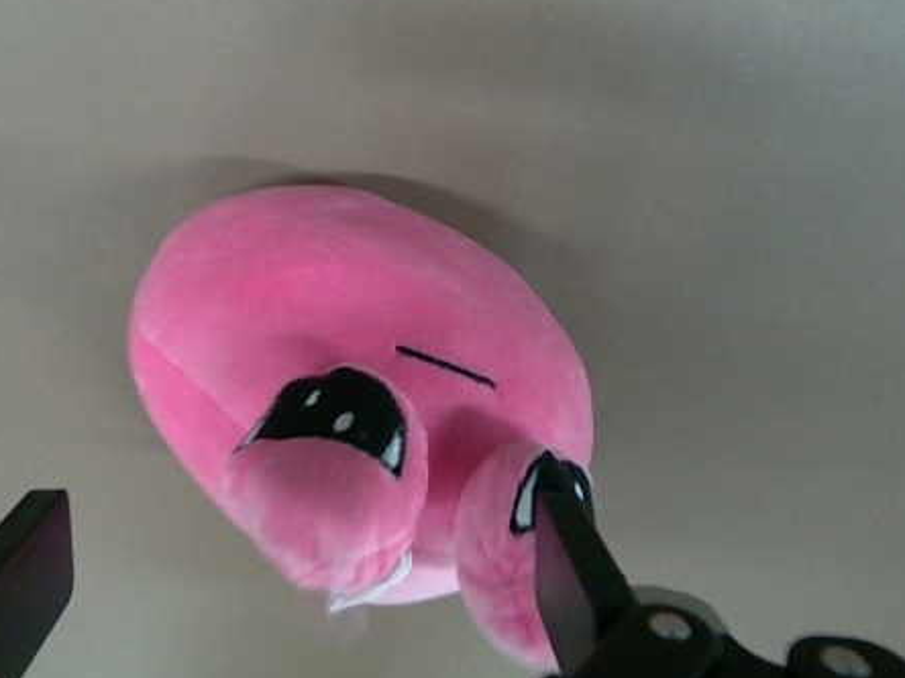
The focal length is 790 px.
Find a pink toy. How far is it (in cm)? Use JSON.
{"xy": [357, 379], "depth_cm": 21.6}
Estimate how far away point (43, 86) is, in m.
0.334
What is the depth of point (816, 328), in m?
0.382
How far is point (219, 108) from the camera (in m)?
0.339
